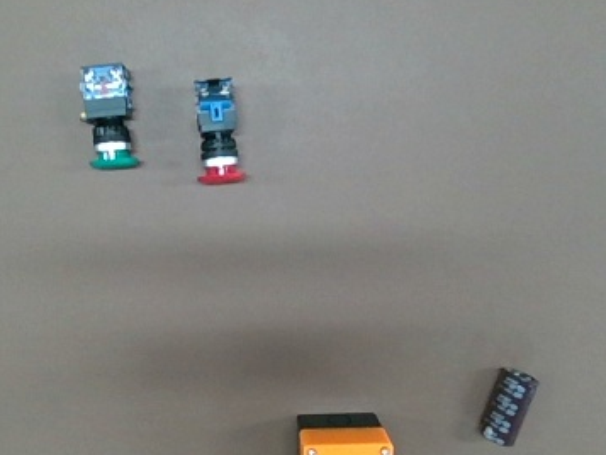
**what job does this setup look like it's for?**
Probably picking or sorting electrical parts laid out on a flat surface.

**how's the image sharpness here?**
a bit soft and grainy

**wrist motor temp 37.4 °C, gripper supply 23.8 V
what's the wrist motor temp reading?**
37.4 °C

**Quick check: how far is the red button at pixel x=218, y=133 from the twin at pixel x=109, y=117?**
roughly 8.6 centimeters

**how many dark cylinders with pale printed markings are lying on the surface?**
There is one.

